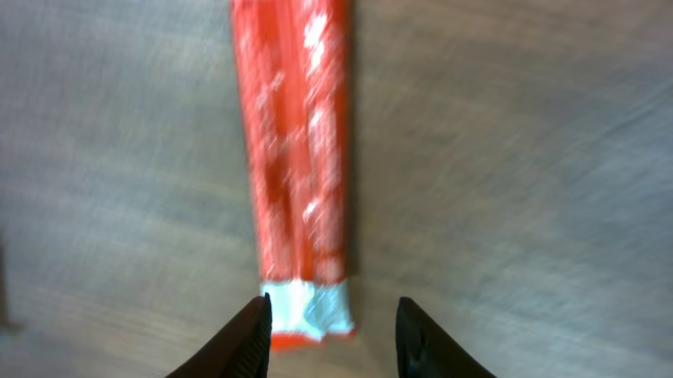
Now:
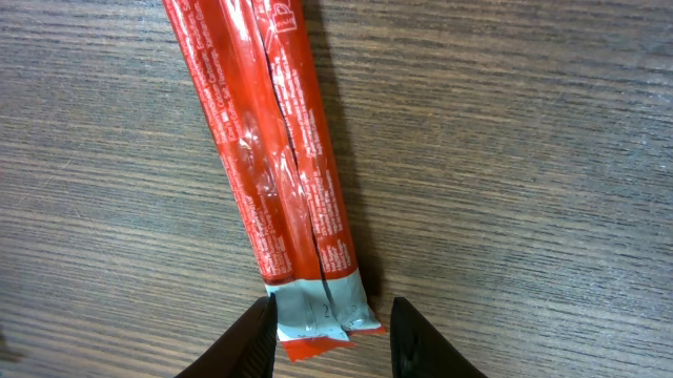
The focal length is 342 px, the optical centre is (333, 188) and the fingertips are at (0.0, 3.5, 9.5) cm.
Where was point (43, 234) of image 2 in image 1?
[55, 214]
